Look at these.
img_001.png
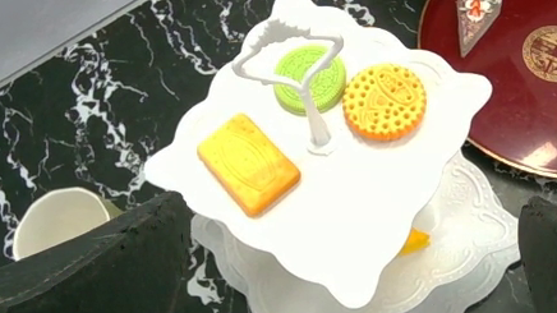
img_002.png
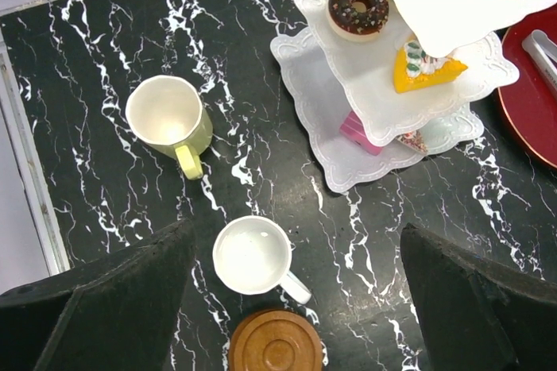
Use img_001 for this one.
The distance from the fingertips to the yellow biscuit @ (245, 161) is 16.9 centimeters.
